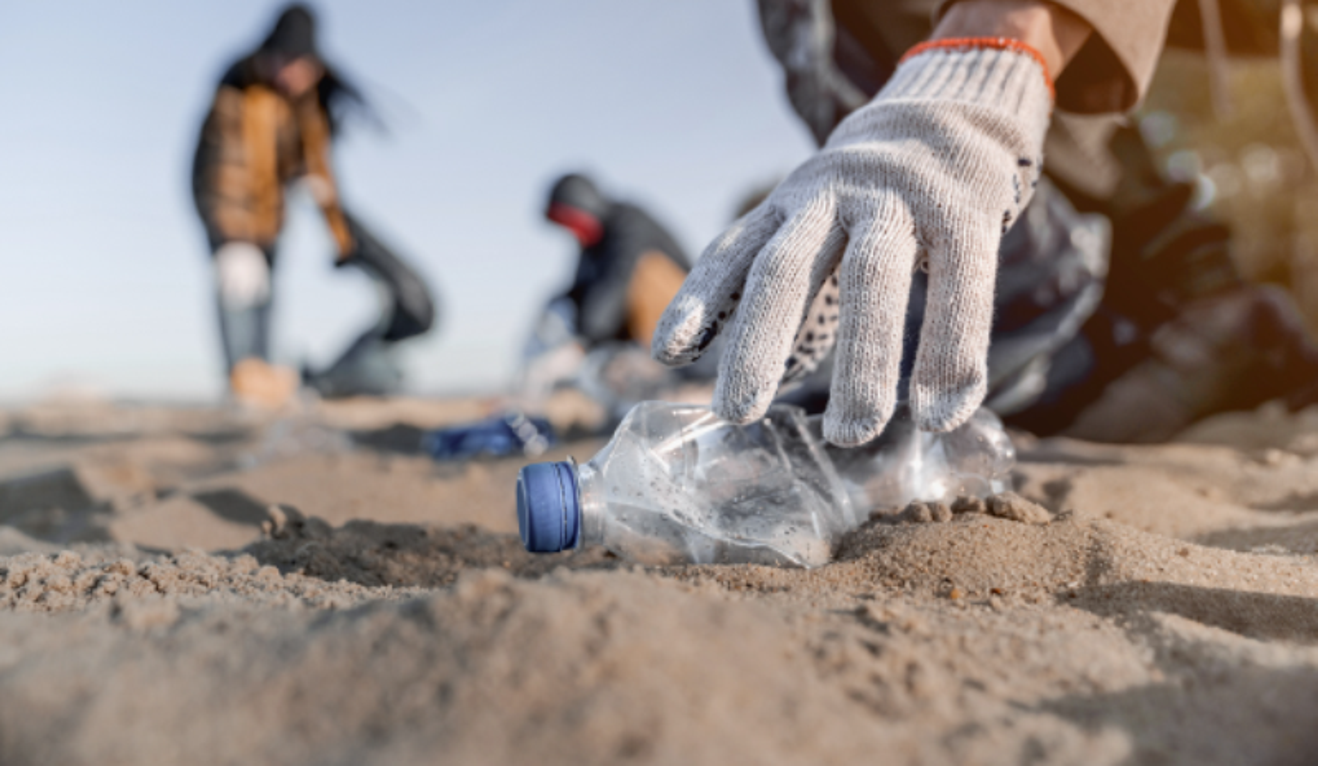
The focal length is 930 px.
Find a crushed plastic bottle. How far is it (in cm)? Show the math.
Location: (745, 486)
Edge pixels: (518, 506), (1012, 462)
Apparent size = sqrt((1012 - 518)^2 + (506 - 462)^2) = 496 px
Real size ≈ 19.8 cm
Depth = focal length * real size / apparent size = 930 * 19.8 / 496 = 37.1 cm
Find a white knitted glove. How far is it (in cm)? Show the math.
Location: (875, 244)
Edge pixels: (730, 419), (1037, 53)
Apparent size = sqrt((1037 - 730)^2 + (419 - 53)^2) = 478 px
Real size ≈ 16.1 cm
Depth = focal length * real size / apparent size = 930 * 16.1 / 478 = 31.3 cm
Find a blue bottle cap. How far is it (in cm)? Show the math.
Location: (549, 506)
Edge pixels: (547, 463), (551, 552)
Apparent size = sqrt((551 - 547)^2 + (552 - 463)^2) = 89 px
Real size ≈ 2.9 cm
Depth = focal length * real size / apparent size = 930 * 2.9 / 89 = 30.3 cm
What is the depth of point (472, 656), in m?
0.20
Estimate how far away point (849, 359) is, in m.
0.30
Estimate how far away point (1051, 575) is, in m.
0.28
